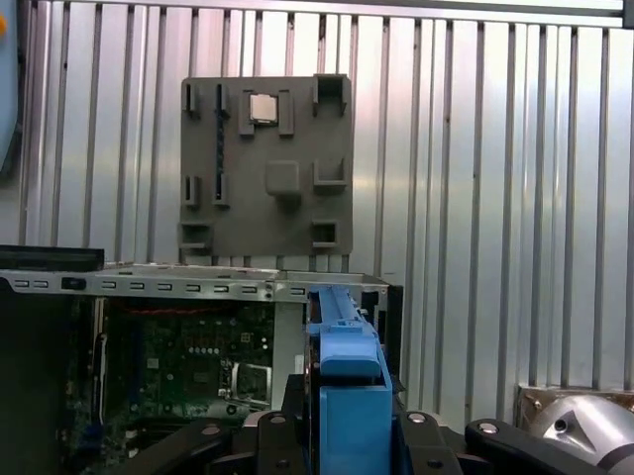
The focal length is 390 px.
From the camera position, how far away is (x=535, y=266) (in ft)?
1.595

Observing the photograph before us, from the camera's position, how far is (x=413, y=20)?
1.614ft

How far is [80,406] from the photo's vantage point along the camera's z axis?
17.98 inches

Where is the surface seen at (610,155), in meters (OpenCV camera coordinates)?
(0.373, -0.109, 0.490)

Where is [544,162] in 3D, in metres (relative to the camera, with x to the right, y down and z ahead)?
(0.288, -0.099, 0.489)

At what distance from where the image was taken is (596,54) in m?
0.493

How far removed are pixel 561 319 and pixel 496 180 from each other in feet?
0.625

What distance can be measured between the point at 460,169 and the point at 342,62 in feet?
0.652

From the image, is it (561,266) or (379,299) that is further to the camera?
(561,266)

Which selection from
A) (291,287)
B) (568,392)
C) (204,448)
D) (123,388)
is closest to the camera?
(204,448)

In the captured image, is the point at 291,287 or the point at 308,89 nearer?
the point at 291,287

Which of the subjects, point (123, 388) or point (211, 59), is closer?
point (123, 388)

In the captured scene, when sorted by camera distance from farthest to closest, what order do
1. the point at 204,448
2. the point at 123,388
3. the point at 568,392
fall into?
1. the point at 568,392
2. the point at 123,388
3. the point at 204,448

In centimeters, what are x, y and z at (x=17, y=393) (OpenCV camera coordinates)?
(-27.9, 14.2, 36.5)

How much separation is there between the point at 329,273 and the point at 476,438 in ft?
0.973

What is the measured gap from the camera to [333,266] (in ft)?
1.585

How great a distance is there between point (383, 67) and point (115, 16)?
13.48 inches

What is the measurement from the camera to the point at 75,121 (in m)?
0.483

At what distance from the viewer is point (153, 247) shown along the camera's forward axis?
1.578 feet

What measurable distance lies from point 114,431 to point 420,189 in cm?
46.7

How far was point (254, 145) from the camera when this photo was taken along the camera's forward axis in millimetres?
475

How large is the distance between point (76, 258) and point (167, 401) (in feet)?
0.711

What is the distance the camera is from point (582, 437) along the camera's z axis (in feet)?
1.374
